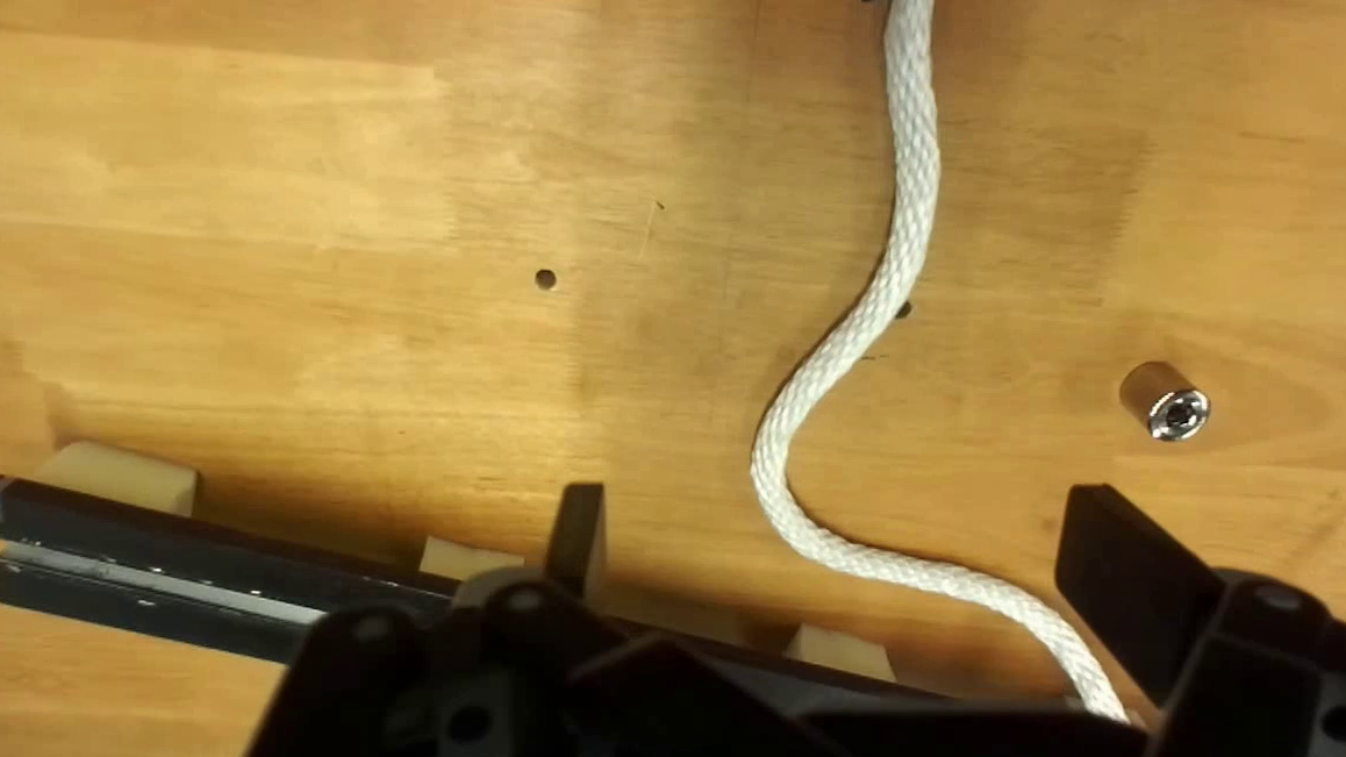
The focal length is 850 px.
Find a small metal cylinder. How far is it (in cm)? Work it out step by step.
Pixel: (1168, 405)
Edge pixels: (1132, 370), (1195, 433)
Apparent size = √((1195 − 1132)² + (433 − 370)²) = 89 px
Actual size ≈ 3.8 cm
Depth = focal length × actual size / apparent size = 850 × 3.8 / 89 = 36.3 cm
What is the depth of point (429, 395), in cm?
40.7
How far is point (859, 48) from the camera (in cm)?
33.1
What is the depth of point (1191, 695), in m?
0.089
